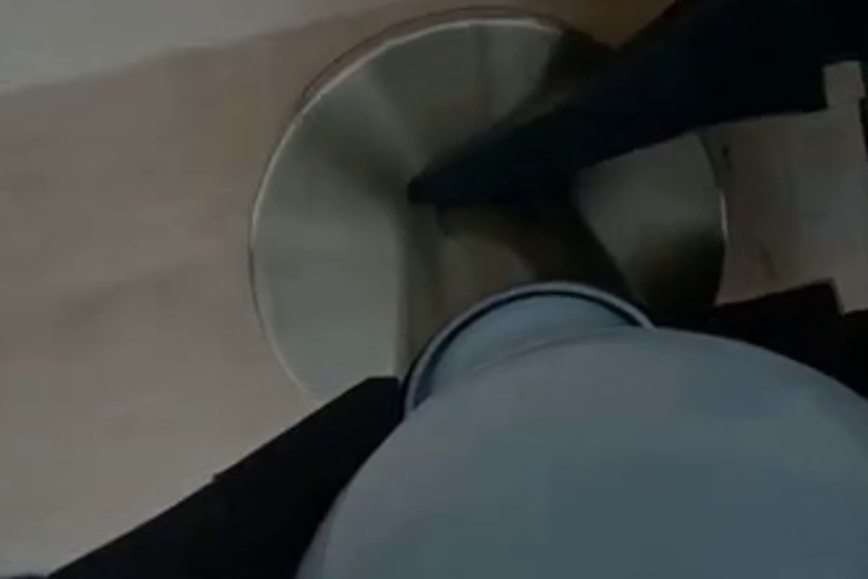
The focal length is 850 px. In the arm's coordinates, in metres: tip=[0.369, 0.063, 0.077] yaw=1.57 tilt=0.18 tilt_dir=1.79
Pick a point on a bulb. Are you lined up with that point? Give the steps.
Bulb: pixel (668, 496)
Where the gripper would land: (488, 219)
Offset right in the image ≈ -0.008 m (as if seen from straight overhead; perspective puts the point's pixel right of the landing spot)
Offset up in the image ≈ 0.019 m (as if seen from straight overhead; perspective puts the point's pixel below the landing spot)
Image right, in the arm's axes = (cos(yaw), sin(yaw)) = (cos(1.57), sin(1.57)) = (0.001, 1.000)
Image up, in the arm's axes = (-sin(yaw), cos(yaw)) = (-1.000, 0.001)
Move = offset right × image right + offset up × image up = -0.008 × (0.001, 1.000) + 0.019 × (-1.000, 0.001) = (-0.019, -0.008) m
New position = tip + move = (0.369, 0.063) + (-0.019, -0.008) = (0.350, 0.055) m
Length of the move = √((-0.019)² + (-0.008)²) = 0.021 m
Lined up (within 0.02 m)? 0.021 ≥ 0.02, so no
